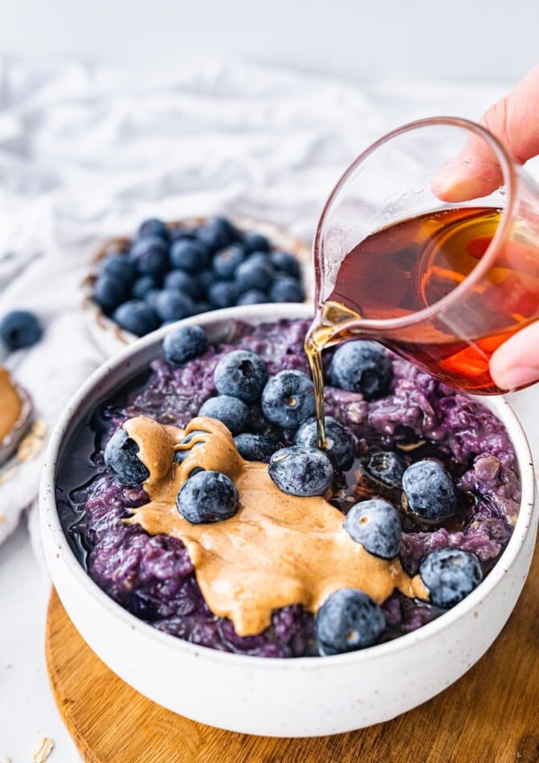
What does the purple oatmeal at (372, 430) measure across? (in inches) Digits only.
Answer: 4.6
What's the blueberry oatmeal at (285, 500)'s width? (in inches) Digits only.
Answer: 4.5
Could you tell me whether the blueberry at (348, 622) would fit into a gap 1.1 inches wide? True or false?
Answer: True.
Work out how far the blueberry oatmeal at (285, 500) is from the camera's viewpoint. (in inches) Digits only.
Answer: 11.8
